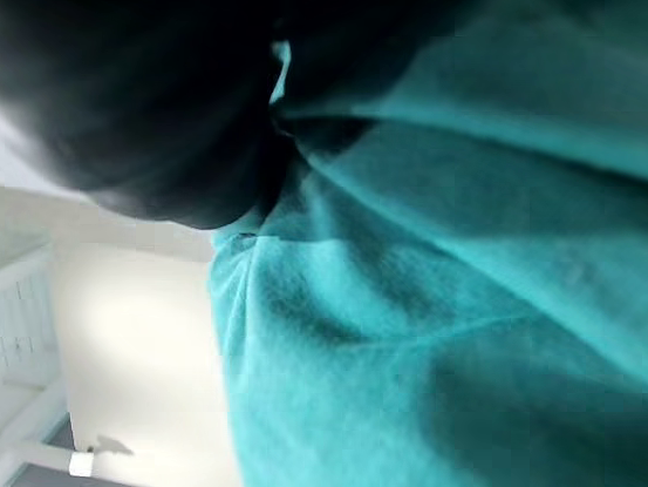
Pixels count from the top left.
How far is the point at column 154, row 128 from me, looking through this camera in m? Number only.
0.082

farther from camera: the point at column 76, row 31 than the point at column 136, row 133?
No

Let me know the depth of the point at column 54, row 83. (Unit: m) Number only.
0.066

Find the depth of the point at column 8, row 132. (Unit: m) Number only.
0.076

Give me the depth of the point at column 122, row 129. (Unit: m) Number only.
0.079

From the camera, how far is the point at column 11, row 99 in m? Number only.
0.067

